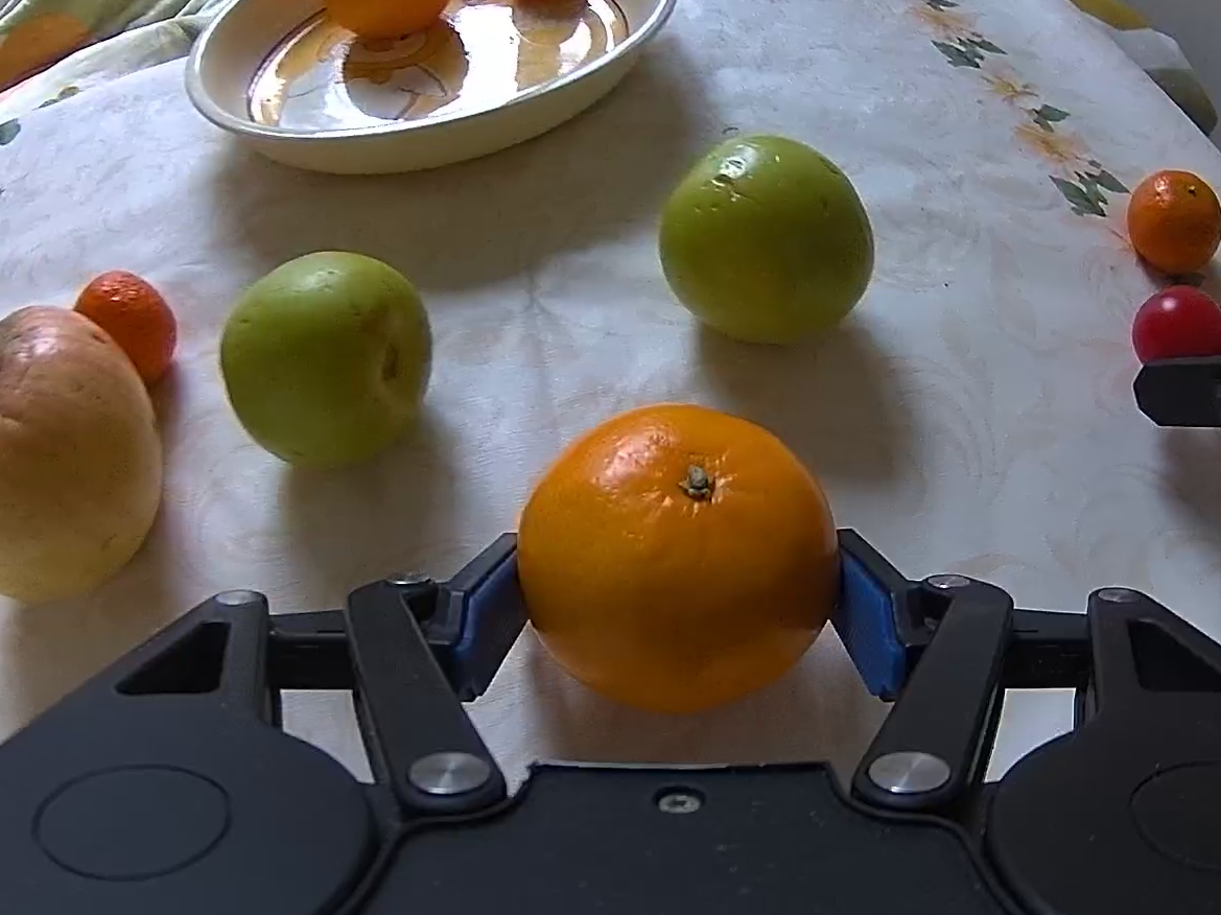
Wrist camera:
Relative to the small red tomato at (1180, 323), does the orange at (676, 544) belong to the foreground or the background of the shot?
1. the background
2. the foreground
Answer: 2
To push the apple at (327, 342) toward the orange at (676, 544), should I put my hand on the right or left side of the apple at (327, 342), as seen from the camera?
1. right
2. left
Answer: 2
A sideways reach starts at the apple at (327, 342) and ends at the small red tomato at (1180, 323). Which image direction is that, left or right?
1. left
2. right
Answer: 2
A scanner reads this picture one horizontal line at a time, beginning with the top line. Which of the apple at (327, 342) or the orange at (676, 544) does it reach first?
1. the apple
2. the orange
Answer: 1
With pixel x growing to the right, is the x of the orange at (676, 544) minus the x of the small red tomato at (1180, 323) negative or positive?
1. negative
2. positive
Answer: 1
